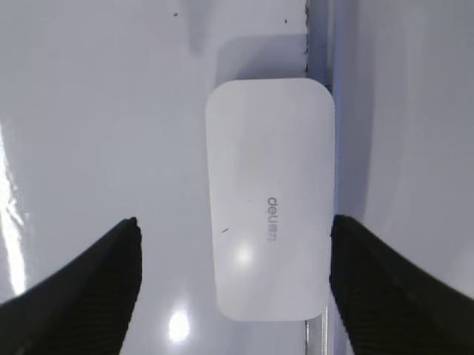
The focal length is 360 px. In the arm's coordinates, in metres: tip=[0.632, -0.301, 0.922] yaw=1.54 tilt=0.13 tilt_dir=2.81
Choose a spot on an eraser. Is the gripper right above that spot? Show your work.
Eraser: at (268, 200)
Where the gripper would land: (228, 178)
Error right in the image ≈ 0.019 m
Error up in the image ≈ -0.011 m
Image right, in the arm's axes = (cos(yaw), sin(yaw)) = (cos(1.54), sin(1.54)) = (0.031, 1.000)
Image up, in the arm's axes = (-sin(yaw), cos(yaw)) = (-1.000, 0.031)
Move = error right · image right + error up · image up = 0.019 · (0.031, 1.000) + (-0.011) · (-1.000, 0.031) = (0.012, 0.019) m
New position = tip + move = (0.632, -0.301) + (0.012, 0.019) = (0.644, -0.282) m
Length of the move = √(0.012² + 0.019²) = 0.022 m
Lined up (within 0.02 m)? 0.022 ≥ 0.02, so no
